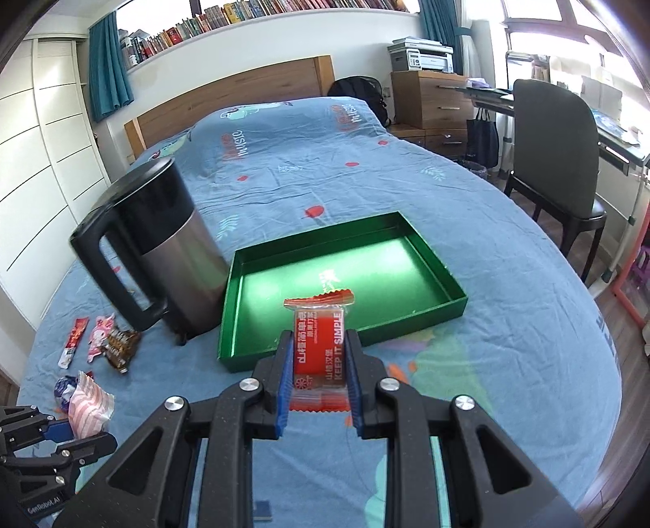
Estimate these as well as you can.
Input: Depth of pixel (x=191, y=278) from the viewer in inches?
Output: 11.7 inches
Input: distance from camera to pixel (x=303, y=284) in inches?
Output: 14.5 inches
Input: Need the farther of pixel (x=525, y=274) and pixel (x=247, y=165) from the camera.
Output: pixel (x=247, y=165)
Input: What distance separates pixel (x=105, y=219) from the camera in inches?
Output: 7.2 inches
